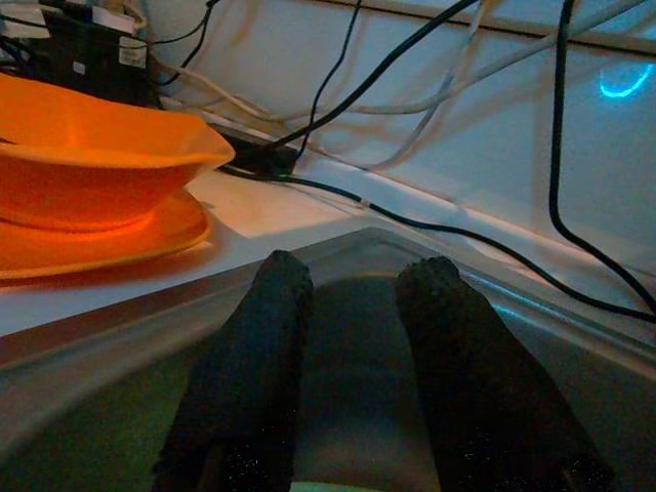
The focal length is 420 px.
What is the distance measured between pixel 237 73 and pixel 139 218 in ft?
1.112

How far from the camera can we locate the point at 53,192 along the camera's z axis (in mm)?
200

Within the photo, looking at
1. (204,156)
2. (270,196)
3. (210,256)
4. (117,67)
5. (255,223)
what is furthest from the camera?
(117,67)

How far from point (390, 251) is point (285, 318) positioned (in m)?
0.286

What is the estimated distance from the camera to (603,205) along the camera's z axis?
34.7 cm

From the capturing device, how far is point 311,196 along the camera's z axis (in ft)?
1.458

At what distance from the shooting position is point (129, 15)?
0.611 metres

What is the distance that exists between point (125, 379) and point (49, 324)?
1.53 inches

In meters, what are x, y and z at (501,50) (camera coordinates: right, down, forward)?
(0.148, -0.164, 0.354)

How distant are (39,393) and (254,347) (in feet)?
0.383

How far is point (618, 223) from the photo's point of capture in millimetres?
345

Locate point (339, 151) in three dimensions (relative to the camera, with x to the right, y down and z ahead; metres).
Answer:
(0.012, -0.105, 0.480)

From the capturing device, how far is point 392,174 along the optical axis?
45.4cm

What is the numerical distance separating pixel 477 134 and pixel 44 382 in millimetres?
373

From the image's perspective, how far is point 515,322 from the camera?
0.312m

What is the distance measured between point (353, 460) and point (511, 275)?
0.209 m

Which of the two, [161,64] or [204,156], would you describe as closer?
[204,156]

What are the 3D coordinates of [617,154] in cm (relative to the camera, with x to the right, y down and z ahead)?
(23.1, -7.0, 33.0)

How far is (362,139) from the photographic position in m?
0.458

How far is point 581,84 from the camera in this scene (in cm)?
33.0

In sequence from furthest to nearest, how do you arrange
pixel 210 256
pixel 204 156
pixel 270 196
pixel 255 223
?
pixel 270 196, pixel 255 223, pixel 210 256, pixel 204 156

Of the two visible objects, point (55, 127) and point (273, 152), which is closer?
point (55, 127)

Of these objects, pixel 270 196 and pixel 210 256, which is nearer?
pixel 210 256
